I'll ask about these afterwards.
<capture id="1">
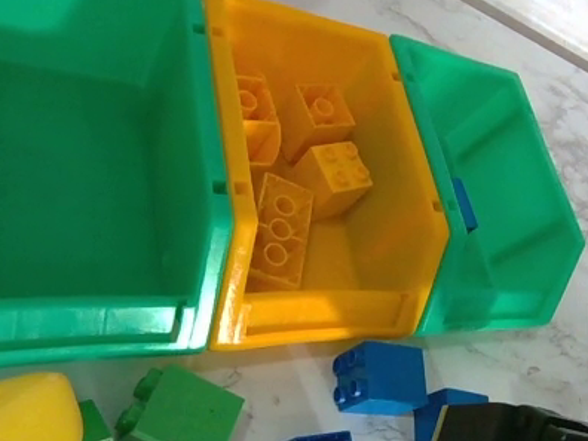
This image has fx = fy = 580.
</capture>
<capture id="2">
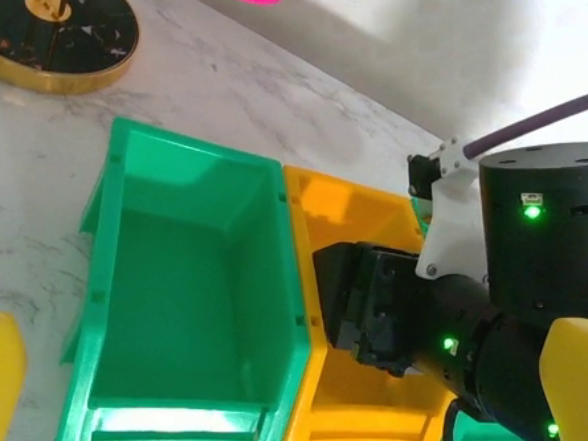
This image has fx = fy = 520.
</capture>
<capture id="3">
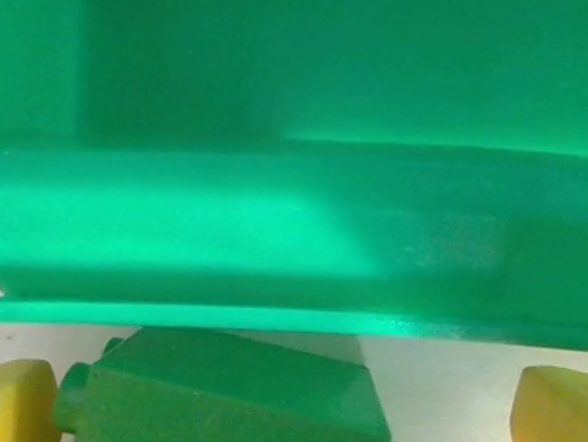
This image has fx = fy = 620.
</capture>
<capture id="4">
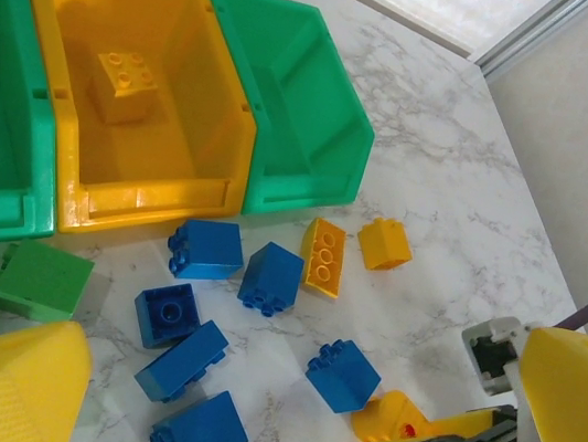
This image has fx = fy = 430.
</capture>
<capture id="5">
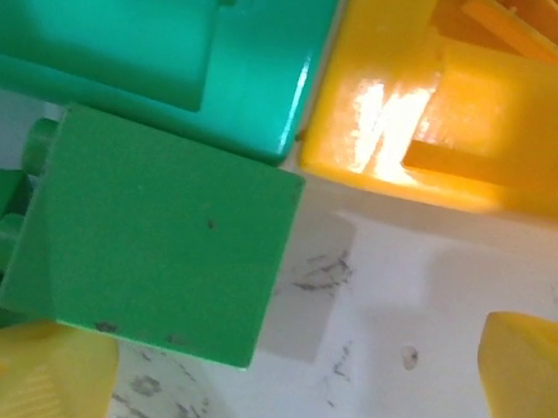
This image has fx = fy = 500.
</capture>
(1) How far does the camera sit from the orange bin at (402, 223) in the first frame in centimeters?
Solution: 32.0 cm
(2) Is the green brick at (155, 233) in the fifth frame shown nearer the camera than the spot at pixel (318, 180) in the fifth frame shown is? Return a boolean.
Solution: true
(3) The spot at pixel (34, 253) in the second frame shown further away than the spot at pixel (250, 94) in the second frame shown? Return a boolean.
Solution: false
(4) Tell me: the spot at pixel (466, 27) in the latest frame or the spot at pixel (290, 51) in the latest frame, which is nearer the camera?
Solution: the spot at pixel (290, 51) in the latest frame
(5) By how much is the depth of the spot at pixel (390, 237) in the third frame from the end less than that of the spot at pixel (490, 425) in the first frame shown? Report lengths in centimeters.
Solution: 17.7 cm
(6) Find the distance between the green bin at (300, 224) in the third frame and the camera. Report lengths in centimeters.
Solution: 6.3 cm
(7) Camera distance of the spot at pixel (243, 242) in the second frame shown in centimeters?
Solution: 37.9 cm
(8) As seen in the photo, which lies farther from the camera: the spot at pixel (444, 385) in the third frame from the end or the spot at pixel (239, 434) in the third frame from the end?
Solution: the spot at pixel (444, 385) in the third frame from the end
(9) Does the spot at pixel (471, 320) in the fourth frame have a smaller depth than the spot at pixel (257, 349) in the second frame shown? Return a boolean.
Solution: false
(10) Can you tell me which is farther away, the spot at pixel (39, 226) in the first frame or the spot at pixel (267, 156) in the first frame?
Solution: the spot at pixel (267, 156) in the first frame
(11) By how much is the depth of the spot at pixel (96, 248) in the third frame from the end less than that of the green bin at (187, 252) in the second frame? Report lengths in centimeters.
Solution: 31.5 cm
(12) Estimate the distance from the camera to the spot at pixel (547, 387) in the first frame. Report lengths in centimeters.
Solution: 39.5 cm
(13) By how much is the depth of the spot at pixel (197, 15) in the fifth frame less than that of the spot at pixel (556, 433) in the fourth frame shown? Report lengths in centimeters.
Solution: 2.1 cm
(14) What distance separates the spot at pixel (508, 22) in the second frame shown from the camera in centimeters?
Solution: 55.6 cm
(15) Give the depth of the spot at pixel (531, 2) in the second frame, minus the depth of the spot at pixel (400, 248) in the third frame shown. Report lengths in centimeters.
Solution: 47.0 cm
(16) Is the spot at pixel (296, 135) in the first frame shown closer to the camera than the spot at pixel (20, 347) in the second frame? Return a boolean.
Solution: false
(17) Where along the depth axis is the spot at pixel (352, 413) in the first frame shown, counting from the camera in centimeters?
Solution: 31.8 cm
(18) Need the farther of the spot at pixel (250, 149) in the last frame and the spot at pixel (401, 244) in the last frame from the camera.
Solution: the spot at pixel (401, 244) in the last frame
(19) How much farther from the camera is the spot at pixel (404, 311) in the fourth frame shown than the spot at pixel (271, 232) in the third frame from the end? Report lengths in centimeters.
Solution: 34.9 cm
